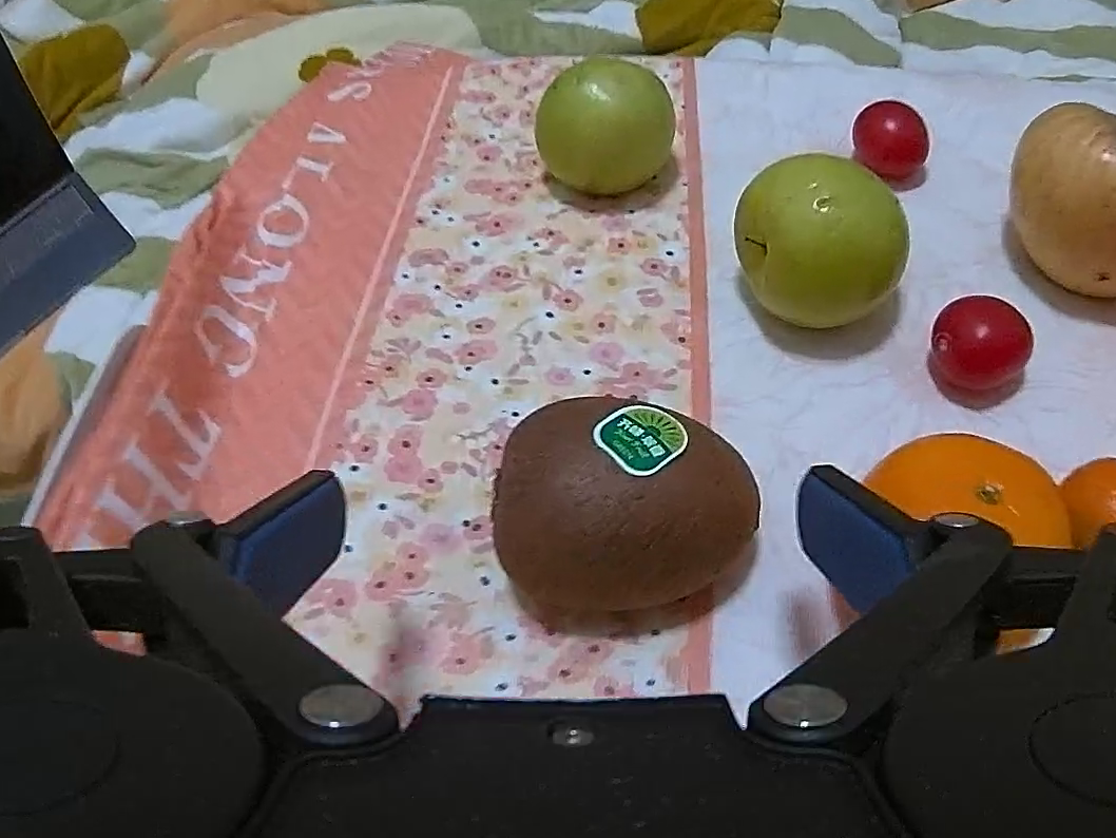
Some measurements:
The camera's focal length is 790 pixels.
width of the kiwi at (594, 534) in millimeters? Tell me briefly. That'd be about 62 mm.
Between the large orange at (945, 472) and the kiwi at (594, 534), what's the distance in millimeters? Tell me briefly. Close to 79 mm.
